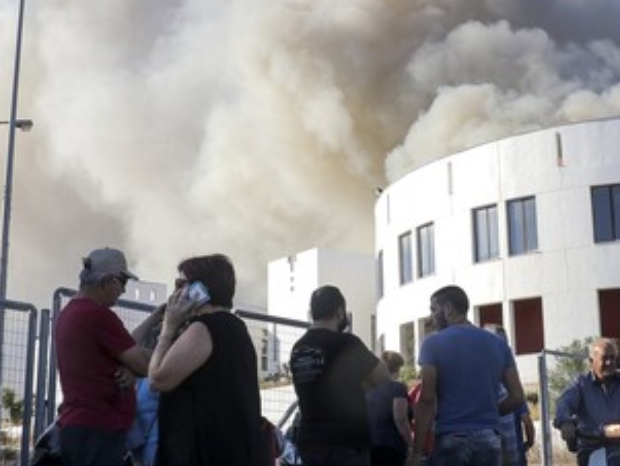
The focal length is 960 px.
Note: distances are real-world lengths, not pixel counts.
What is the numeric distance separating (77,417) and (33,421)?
3.61m

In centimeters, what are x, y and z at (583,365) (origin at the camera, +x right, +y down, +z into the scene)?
(634, 308, 2201)

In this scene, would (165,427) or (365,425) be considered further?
(365,425)

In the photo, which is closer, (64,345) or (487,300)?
(64,345)

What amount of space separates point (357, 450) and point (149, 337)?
1.30 meters

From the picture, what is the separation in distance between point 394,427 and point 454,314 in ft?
6.73

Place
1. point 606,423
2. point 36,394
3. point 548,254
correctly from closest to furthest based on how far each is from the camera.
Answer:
1. point 606,423
2. point 36,394
3. point 548,254

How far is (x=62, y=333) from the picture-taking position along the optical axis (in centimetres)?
466

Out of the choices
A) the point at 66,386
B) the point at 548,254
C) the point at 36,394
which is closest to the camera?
the point at 66,386

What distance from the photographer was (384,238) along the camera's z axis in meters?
41.7

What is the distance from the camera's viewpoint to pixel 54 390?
26.3ft

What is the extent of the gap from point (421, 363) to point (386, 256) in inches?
1412

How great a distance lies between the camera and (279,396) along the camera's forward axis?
30.4ft

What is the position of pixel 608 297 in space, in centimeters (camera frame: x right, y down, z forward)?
(1045, 228, 3333)

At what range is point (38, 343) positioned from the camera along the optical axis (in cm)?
807

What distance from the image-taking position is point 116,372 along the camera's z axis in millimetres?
4596

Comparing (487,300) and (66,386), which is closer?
(66,386)

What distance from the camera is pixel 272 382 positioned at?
8462 mm

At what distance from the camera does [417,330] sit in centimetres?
3870

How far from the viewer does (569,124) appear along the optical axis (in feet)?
112

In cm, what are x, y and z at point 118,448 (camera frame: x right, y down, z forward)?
(-92, 103, 455)

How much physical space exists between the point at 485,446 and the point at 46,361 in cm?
423

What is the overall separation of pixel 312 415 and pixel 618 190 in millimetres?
30046
